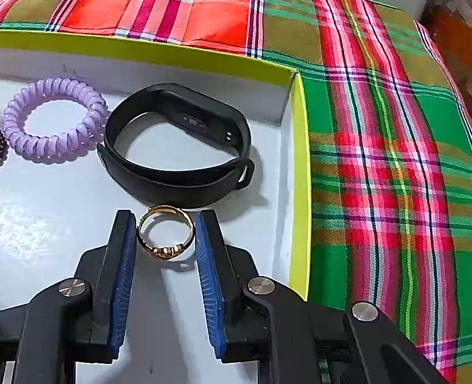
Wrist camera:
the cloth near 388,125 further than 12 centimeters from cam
Yes.
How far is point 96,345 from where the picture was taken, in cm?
6.5 centimeters.
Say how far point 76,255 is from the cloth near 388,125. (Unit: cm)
approx 17.3 centimeters
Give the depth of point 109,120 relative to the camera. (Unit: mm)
I'd estimate 136 millimeters.
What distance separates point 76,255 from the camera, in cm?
11.9 centimeters or so.
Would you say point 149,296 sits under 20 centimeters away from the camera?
Yes.
